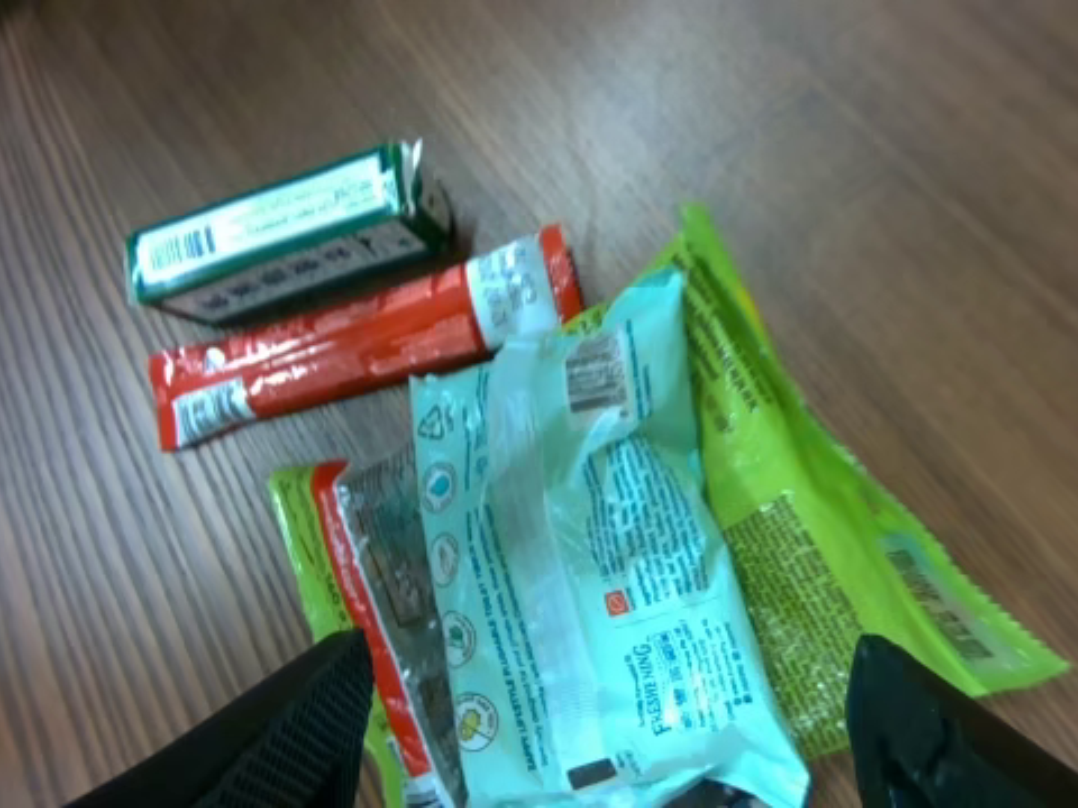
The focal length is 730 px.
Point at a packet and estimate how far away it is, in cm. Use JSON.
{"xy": [611, 694], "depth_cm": 16.0}
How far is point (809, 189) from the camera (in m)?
0.221
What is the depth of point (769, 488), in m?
0.183
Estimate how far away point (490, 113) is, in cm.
25.0
